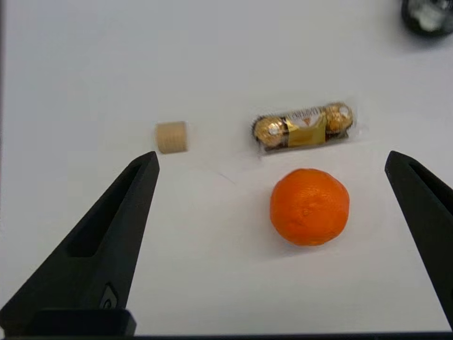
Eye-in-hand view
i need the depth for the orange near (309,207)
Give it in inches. 10.2 in.
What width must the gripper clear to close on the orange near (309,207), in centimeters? 7.1 cm.
